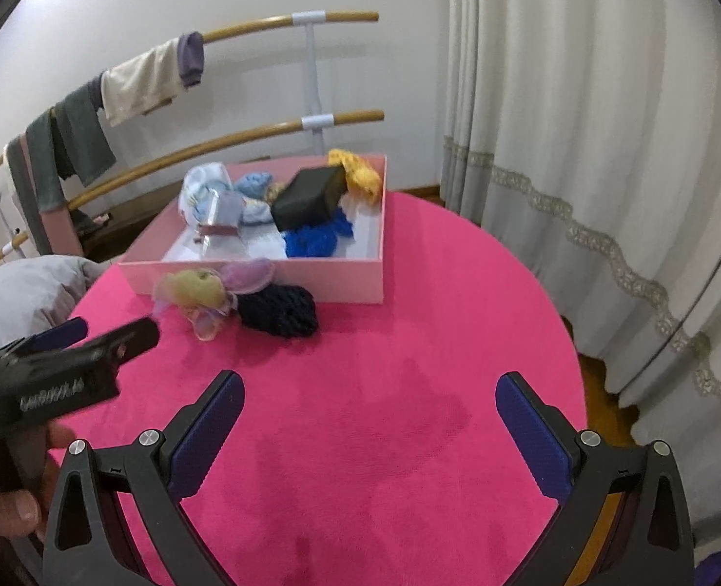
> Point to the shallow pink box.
[293, 271]
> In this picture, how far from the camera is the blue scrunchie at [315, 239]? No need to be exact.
26 cm
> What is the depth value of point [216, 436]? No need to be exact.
8 cm
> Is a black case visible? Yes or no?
yes
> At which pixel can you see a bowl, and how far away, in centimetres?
bowl not found
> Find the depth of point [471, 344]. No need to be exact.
23 cm
